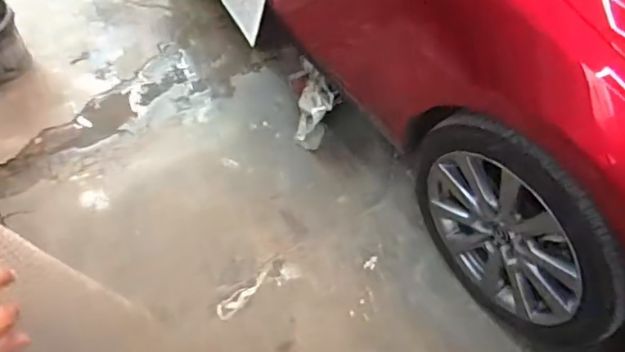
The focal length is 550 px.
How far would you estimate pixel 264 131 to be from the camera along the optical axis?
1.904 meters

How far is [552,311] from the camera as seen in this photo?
4.430 feet

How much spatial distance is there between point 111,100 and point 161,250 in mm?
659

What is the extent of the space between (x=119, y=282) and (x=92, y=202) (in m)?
0.325

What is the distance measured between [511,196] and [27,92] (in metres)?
1.650

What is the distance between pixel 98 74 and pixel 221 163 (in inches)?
24.42

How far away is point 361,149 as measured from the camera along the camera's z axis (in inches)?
72.25

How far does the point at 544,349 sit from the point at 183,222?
3.614 ft

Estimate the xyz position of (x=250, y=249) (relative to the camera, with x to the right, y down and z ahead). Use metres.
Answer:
(-0.185, 0.219, 1.659)

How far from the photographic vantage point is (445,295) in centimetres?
164.5

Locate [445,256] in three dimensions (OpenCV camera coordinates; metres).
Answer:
(0.397, 0.240, 1.651)

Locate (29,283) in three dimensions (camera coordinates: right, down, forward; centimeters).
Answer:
(-40.1, 15.3, 78.5)

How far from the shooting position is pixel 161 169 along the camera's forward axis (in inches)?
71.73

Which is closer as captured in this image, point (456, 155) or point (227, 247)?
point (456, 155)

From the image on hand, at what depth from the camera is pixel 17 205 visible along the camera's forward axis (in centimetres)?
175.0

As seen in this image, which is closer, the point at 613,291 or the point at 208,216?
the point at 613,291

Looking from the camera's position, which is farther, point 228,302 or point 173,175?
point 173,175

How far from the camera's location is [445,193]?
149.6 cm

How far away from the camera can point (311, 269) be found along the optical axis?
1.657 m

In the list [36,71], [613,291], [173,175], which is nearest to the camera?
[613,291]

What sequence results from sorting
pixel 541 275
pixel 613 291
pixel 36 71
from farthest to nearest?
pixel 36 71 > pixel 541 275 > pixel 613 291

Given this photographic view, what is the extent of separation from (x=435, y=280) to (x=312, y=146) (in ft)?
1.924

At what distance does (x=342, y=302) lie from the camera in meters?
1.624
